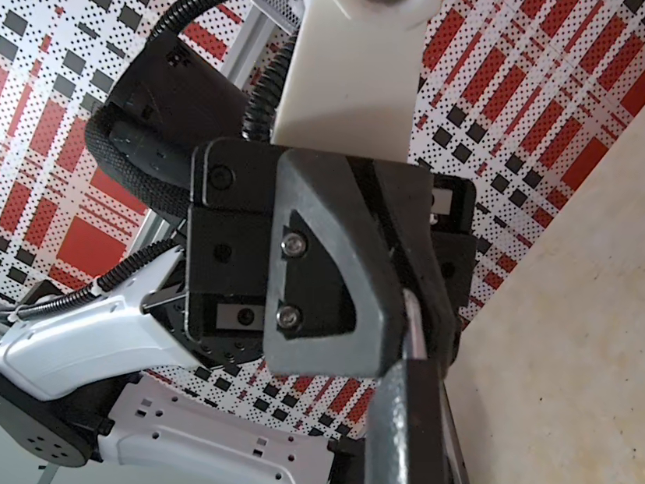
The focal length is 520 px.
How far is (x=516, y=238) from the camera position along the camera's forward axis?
2.372 feet

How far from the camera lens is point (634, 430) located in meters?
0.37

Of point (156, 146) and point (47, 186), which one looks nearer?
point (156, 146)

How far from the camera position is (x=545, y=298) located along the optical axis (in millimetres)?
569

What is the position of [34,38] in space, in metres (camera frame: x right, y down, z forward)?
(-0.327, -0.218, 0.689)

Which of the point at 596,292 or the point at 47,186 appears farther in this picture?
the point at 47,186

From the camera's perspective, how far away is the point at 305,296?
161 millimetres

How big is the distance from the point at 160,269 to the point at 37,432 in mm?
184

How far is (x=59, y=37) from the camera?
27.03 inches

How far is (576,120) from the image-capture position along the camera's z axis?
66.6 cm

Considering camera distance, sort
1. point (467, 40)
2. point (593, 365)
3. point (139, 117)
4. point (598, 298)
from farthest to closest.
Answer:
point (467, 40)
point (598, 298)
point (593, 365)
point (139, 117)

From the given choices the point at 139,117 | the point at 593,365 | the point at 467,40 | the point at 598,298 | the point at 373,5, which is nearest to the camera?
the point at 373,5

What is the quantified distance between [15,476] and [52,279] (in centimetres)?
35.6

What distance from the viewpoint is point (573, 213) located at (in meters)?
0.61

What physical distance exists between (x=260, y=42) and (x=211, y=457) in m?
0.43

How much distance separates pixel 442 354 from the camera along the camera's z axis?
0.366 feet

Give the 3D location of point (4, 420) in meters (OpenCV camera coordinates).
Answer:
(-0.242, 0.132, 0.438)

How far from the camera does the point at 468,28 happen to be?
0.65 meters

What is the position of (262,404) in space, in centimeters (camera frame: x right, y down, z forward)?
(-8.8, 24.7, 84.3)

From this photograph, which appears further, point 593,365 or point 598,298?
point 598,298

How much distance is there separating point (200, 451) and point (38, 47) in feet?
1.64

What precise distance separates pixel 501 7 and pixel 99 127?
548 mm

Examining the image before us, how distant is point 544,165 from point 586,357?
12.09 inches
